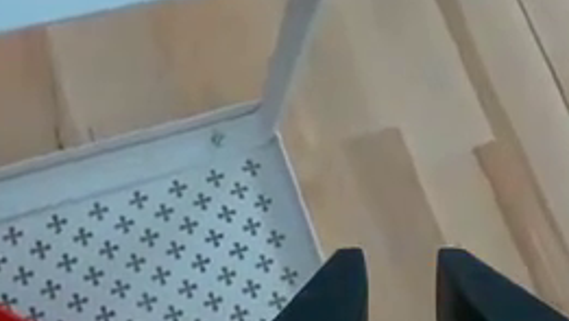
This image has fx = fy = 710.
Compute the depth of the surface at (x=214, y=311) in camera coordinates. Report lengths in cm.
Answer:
roughly 28.0 centimetres
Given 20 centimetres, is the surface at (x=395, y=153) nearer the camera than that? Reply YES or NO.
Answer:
NO
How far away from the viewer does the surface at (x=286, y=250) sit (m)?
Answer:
roughly 0.292 metres
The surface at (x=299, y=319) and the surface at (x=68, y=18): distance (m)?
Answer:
roughly 0.111 metres
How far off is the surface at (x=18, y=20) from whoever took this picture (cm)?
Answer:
roughly 16.2 centimetres
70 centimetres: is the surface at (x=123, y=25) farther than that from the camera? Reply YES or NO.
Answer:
NO
